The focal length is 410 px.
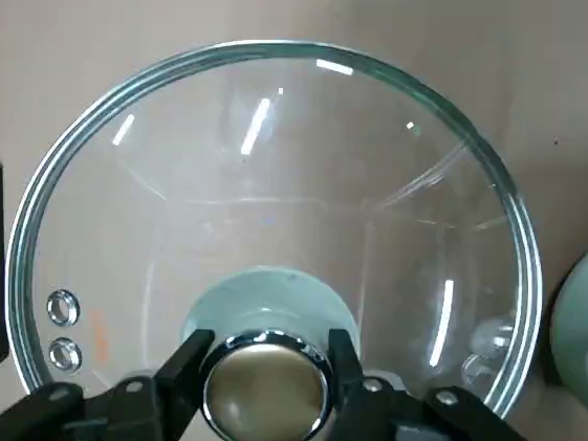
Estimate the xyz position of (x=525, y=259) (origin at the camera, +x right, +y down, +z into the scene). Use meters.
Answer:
(0.100, 0.017, 0.175)

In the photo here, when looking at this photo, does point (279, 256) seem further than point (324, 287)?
Yes

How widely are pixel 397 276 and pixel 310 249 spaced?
0.085m

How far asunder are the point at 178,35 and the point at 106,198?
0.701 ft

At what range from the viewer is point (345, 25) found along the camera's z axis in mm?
360

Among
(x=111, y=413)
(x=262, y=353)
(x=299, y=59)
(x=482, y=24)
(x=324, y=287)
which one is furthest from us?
(x=482, y=24)

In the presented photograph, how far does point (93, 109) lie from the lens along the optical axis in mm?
174

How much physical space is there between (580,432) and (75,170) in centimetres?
60.1

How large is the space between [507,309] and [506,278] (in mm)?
14

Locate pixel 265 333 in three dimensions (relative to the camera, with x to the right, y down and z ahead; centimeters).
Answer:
(-0.9, 3.6, 13.1)

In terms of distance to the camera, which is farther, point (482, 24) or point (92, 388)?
point (482, 24)

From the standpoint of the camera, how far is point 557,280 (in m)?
0.429

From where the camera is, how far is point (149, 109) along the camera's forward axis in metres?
0.194

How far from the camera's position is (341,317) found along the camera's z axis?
15.5 centimetres

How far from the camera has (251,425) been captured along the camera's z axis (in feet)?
0.427

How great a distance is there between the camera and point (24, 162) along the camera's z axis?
0.396 m

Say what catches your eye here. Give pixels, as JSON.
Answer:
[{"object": "round glass lid", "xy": [270, 178]}]

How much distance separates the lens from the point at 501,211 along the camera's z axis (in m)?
0.175
